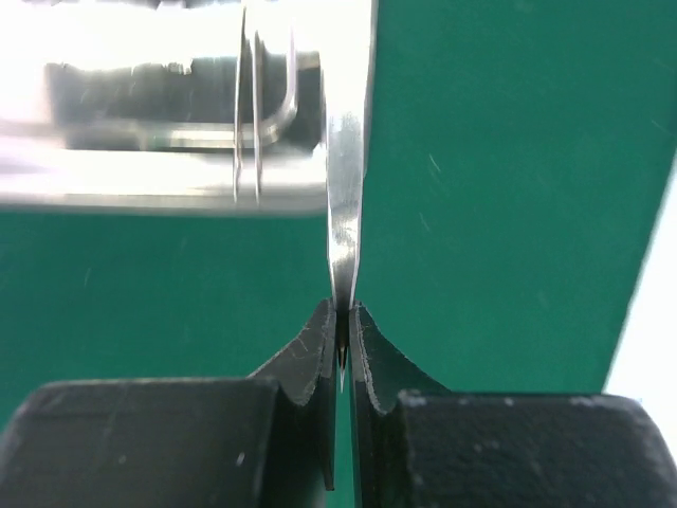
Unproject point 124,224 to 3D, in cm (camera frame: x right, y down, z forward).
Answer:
(-13.1, -2.1, 24.3)

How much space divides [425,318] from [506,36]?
16.9 centimetres

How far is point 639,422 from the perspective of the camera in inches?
1.28

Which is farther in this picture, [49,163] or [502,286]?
[502,286]

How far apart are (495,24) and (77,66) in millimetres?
208

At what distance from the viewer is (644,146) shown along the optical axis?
0.230 m

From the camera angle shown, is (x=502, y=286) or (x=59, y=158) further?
(x=502, y=286)

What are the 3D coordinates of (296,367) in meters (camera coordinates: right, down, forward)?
(-0.010, 0.022, 0.086)

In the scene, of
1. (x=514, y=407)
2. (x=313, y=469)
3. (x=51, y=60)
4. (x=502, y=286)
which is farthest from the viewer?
(x=502, y=286)

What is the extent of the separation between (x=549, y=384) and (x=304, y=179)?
0.235 meters

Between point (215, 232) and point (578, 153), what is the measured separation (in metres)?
0.213

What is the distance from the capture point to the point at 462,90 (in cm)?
21.5

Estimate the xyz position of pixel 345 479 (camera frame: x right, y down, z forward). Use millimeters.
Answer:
(-1, 182, 344)

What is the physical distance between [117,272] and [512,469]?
275 millimetres

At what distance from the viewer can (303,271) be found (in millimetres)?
260

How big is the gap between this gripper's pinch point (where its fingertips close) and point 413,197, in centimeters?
11.3

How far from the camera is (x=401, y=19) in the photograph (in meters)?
0.201

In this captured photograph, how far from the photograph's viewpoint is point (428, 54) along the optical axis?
0.681 ft

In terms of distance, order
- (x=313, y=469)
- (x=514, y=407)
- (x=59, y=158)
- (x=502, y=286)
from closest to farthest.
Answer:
(x=514, y=407) → (x=313, y=469) → (x=59, y=158) → (x=502, y=286)

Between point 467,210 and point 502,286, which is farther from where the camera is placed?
point 502,286

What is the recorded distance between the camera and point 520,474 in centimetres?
3.0

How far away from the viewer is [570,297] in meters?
0.273

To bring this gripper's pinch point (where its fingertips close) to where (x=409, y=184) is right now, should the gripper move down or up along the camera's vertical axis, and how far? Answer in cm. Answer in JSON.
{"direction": "up", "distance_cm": 6.1}

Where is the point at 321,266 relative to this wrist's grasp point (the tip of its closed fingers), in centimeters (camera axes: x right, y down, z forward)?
(-1.5, -1.4, 11.0)

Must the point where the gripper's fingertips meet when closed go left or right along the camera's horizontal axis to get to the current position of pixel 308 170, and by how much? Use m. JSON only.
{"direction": "left", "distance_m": 0.020}

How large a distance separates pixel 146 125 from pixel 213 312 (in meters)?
0.120

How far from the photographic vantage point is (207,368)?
29.3cm
